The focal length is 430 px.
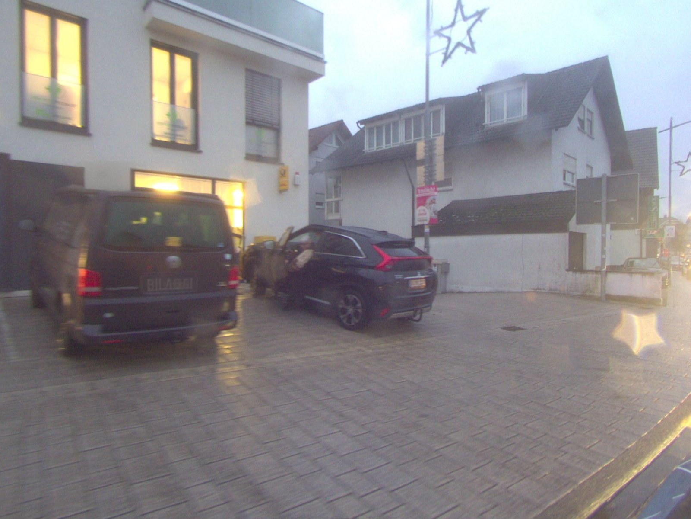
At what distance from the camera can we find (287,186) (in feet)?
40.4

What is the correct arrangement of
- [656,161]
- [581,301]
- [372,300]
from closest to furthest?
[372,300] → [581,301] → [656,161]

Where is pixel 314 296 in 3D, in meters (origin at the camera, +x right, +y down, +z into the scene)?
(-0.56, 0.65, 7.78)

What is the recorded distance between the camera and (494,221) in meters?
16.7

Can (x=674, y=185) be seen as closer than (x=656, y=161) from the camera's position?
Yes

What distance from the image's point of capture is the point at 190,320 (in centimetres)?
495

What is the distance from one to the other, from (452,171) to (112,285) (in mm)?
19421

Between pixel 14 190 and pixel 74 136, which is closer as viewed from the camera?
pixel 14 190

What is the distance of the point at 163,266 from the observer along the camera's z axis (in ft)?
15.8

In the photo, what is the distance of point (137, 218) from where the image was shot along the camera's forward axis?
15.0ft

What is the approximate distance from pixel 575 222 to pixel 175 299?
48.9ft

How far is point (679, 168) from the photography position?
22340 mm

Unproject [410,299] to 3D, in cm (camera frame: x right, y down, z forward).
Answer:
(109, 65, 720)

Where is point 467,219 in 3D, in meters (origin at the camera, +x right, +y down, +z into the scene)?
(5.13, -1.62, 17.90)

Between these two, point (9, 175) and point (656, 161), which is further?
point (656, 161)

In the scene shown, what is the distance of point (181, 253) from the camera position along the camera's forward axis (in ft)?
16.1

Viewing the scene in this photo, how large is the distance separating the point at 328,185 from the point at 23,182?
20.8m

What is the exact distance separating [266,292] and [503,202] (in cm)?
1337

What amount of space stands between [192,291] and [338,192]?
2448cm

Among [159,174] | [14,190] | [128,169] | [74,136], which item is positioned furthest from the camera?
[159,174]

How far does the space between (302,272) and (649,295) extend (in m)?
11.7

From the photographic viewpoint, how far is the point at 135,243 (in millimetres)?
4631

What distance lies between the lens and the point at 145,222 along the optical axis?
4664 mm
